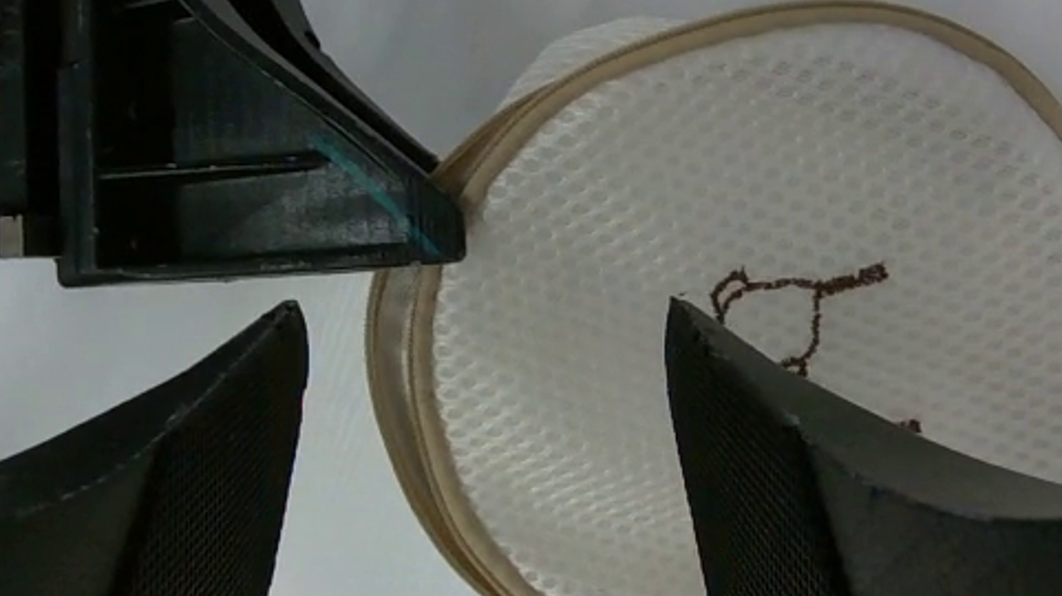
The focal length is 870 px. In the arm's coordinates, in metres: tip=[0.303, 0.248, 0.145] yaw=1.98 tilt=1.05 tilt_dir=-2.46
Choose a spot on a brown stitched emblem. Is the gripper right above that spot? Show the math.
Brown stitched emblem: at (736, 285)
Going straight down, the gripper lands at: (565, 323)
Gap right in the picture: about 0.034 m
Gap up in the picture: about 0.008 m
Picture right, in the arm's axes = (cos(yaw), sin(yaw)) = (cos(1.98), sin(1.98)) = (-0.398, 0.917)
Picture up, in the arm's axes = (-sin(yaw), cos(yaw)) = (-0.917, -0.398)
Move = gap right * picture right + gap up * picture up = 0.034 * (-0.398, 0.917) + 0.008 * (-0.917, -0.398) = (-0.021, 0.028) m
Goal = tip + move = (0.303, 0.248) + (-0.021, 0.028) = (0.282, 0.276) m
Length of the move = sqrt((-0.021)^2 + 0.028^2) = 0.035 m
Lined up (within 0.02 m)? 0.035 >= 0.02, so no
